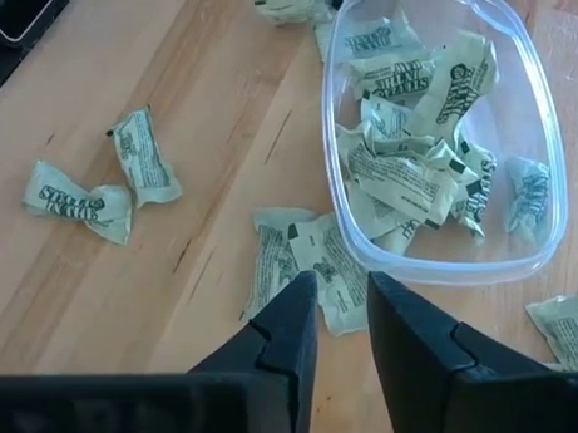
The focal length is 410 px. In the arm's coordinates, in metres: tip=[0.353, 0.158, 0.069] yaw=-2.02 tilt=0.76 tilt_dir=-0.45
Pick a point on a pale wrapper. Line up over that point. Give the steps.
Pale wrapper: at (154, 183)
Going straight down, the gripper lands at: (336, 335)
Gap right in the picture ≈ -0.087 m
Gap up in the picture ≈ 0.069 m
Picture right, in the arm's axes = (cos(yaw), sin(yaw)) = (cos(-2.02), sin(-2.02)) = (-0.434, -0.901)
Picture up, in the arm's axes = (-sin(yaw), cos(yaw)) = (0.901, -0.434)
Move = gap right * picture right + gap up * picture up = -0.087 * (-0.434, -0.901) + 0.069 * (0.901, -0.434) = (0.100, 0.048) m
Goal = tip + move = (0.353, 0.158) + (0.100, 0.048) = (0.453, 0.206) m
Length of the move = sqrt(0.100^2 + 0.048^2) = 0.111 m
Lined up to begin with (within 0.02 m)? 0.111 >= 0.02, so no
